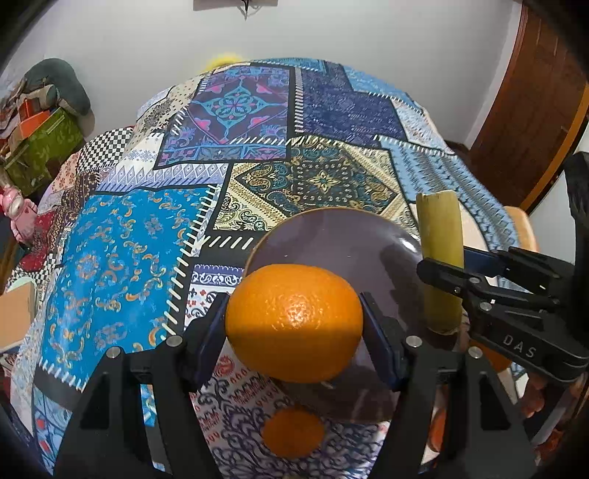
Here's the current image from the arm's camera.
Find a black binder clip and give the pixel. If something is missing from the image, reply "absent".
absent
